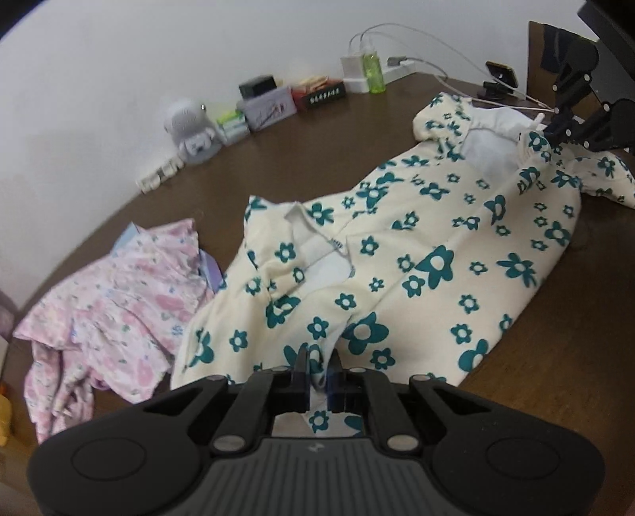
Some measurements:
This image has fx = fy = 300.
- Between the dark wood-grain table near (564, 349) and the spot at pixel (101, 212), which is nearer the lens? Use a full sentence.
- Looking at the spot at pixel (101, 212) and the dark wood-grain table near (564, 349), what sits nearer the lens is the dark wood-grain table near (564, 349).
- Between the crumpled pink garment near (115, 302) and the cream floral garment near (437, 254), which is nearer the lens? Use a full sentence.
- Looking at the cream floral garment near (437, 254) and the crumpled pink garment near (115, 302), what sits nearer the lens is the cream floral garment.
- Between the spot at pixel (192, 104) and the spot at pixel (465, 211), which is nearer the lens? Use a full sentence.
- Looking at the spot at pixel (465, 211) and the spot at pixel (192, 104), what sits nearer the lens is the spot at pixel (465, 211).
